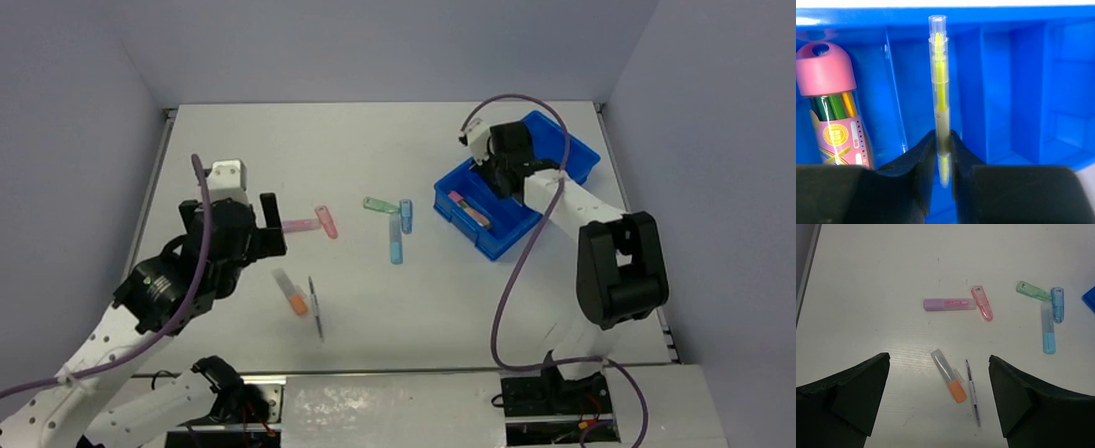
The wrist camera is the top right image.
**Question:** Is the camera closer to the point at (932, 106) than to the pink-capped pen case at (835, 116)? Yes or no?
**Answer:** No.

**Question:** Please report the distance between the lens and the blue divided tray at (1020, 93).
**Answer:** 24.3 centimeters.

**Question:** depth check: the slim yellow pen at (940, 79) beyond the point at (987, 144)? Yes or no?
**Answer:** No.

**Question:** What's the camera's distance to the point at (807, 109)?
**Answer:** 16.5 centimeters.

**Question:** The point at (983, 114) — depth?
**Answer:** 19.1 centimeters.

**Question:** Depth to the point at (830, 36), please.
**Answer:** 12.6 centimeters.

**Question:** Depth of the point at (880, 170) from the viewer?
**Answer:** 7.1 centimeters.

